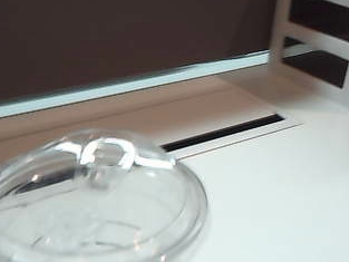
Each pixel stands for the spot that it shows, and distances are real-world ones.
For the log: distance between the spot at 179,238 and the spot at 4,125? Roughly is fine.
Just about 35 centimeters.
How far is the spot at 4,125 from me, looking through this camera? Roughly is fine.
Its depth is about 49 centimeters.
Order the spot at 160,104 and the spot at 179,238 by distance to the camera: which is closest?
The spot at 179,238 is closer to the camera.
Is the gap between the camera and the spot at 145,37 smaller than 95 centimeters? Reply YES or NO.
YES.
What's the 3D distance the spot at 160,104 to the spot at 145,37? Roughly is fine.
7 centimeters
